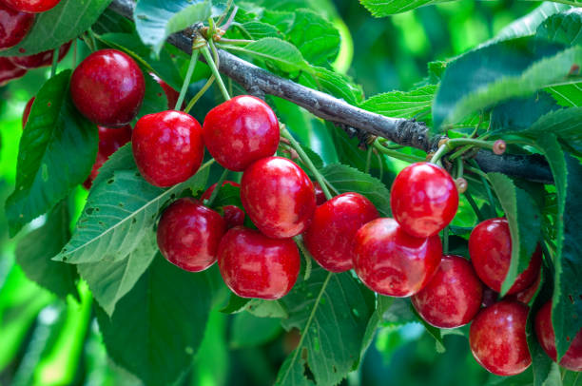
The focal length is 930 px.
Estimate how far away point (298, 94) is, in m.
0.292
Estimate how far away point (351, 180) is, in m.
0.289
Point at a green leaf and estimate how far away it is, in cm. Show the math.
Position in the image: (49, 154)
Edge pixels: (17, 232), (68, 70)
Size in the image = √((68 - 17)² + (232 - 70)²) = 170 px
Physical size ≈ 5.4 cm
Distance = focal length · physical size / size in the image = 930 · 5.4 / 170 = 29.5 cm
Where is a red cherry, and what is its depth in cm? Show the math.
Position in the image: (395, 258)
Edge pixels: (354, 245), (435, 271)
Size in the image = √((435 - 354)² + (271 - 245)²) = 85 px
Physical size ≈ 2.3 cm
Distance = focal length · physical size / size in the image = 930 · 2.3 / 85 = 25.2 cm
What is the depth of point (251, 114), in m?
0.262
